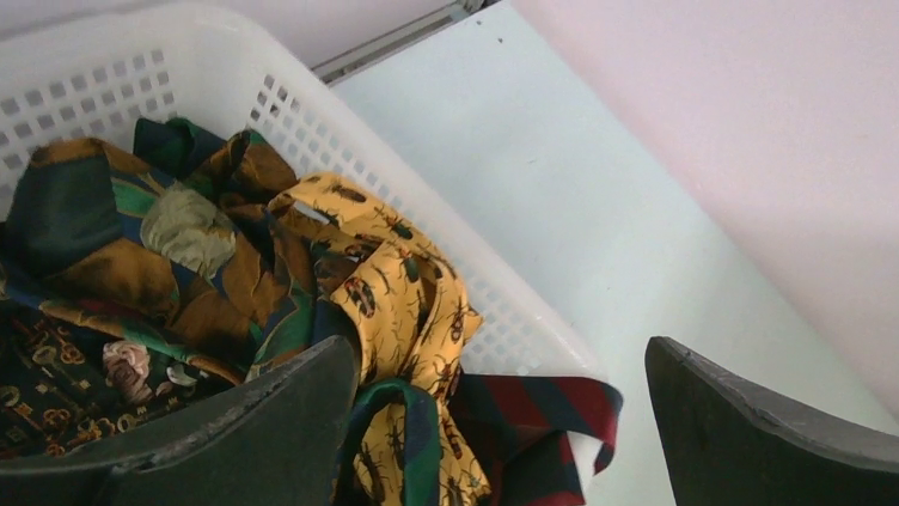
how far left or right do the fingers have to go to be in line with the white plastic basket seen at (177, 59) left 178 mm
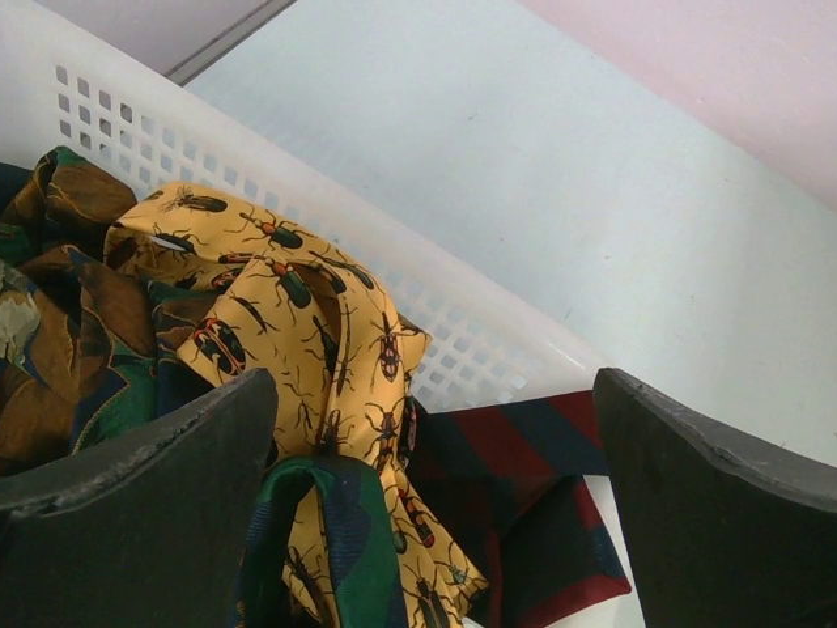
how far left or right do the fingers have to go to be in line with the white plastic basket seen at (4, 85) left 183 mm
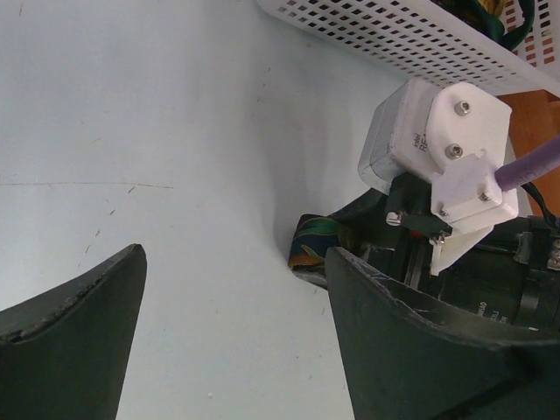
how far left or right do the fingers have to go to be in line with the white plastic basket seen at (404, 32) right 135 mm
